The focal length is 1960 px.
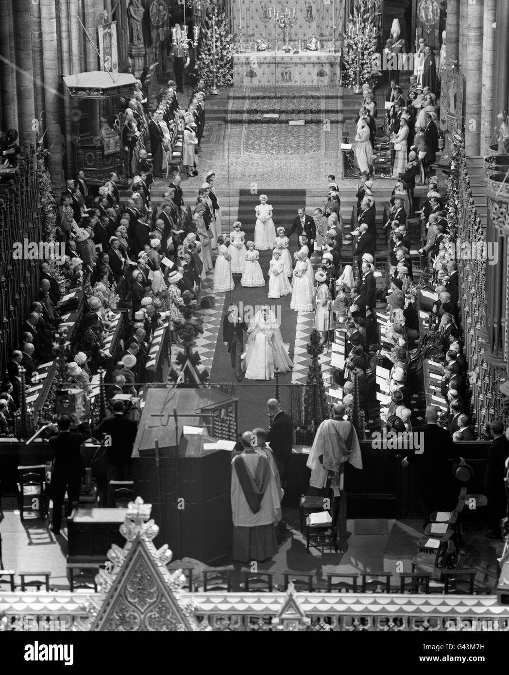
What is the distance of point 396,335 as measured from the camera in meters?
29.2

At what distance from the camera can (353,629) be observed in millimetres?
19625

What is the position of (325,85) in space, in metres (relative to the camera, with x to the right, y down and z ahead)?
(1.41, -5.01, 38.94)

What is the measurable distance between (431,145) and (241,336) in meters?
8.23

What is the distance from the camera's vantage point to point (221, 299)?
1304 inches

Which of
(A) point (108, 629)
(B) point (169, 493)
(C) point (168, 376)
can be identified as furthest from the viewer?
(C) point (168, 376)

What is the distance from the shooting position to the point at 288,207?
35.7 metres

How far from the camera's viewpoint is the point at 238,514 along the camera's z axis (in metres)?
23.2

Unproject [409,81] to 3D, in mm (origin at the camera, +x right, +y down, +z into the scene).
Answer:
(3226, -5327, 40719)

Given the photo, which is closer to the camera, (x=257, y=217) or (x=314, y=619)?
(x=314, y=619)

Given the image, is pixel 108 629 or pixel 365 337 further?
pixel 365 337

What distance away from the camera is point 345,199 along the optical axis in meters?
36.1

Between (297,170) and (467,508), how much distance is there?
1406 centimetres

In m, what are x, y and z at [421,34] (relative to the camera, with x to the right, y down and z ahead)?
(3.47, -6.29, 40.66)

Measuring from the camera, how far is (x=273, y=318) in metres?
30.5

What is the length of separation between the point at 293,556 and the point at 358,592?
2.13 meters

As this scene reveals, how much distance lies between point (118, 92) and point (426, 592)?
16430 millimetres

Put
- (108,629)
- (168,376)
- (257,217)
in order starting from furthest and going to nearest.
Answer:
(257,217) > (168,376) > (108,629)

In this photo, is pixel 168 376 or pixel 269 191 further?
pixel 269 191

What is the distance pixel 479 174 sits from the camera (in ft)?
103

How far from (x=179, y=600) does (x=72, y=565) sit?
10.1 feet

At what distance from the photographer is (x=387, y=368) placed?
93.5ft

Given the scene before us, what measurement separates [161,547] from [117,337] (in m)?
10.0
